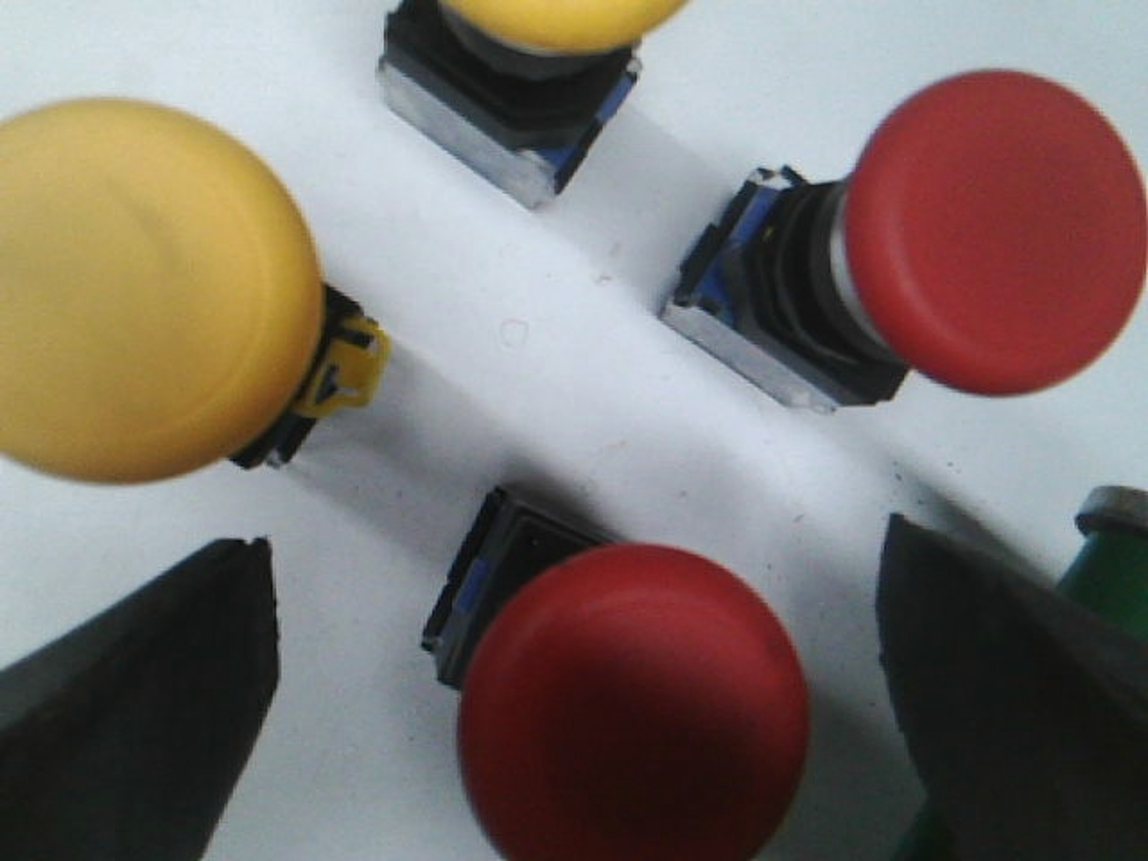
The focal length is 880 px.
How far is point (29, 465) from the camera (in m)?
0.086
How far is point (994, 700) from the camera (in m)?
0.082
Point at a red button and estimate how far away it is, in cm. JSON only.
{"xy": [998, 232], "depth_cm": 10.2}
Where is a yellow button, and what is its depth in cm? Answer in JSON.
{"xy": [162, 287], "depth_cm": 8.5}
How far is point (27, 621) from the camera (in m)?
0.150
